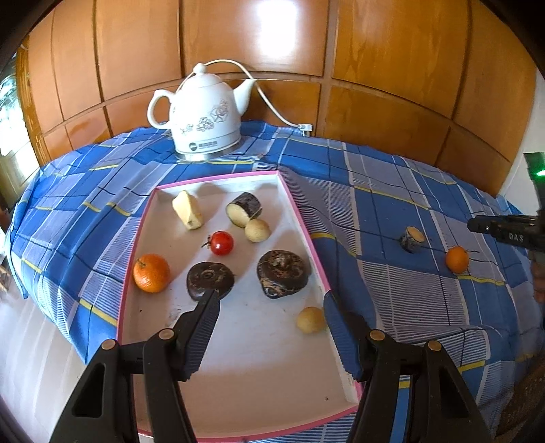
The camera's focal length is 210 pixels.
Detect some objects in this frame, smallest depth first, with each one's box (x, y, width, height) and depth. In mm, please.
- white tray: [117, 171, 242, 271]; 144 mm
- yellow round potato: [296, 307, 31, 27]; 161 mm
- orange fruit: [133, 254, 38, 39]; 171 mm
- cut eggplant piece: [186, 262, 48, 39]; 178 mm
- cut eggplant piece: [257, 250, 52, 49]; 183 mm
- red cherry tomato: [203, 231, 31, 25]; 211 mm
- yellow round potato: [245, 219, 26, 24]; 224 mm
- pale yellow fruit chunk: [172, 190, 31, 40]; 231 mm
- cut eggplant piece: [226, 192, 36, 36]; 232 mm
- white electric kettle: [147, 63, 108, 98]; 327 mm

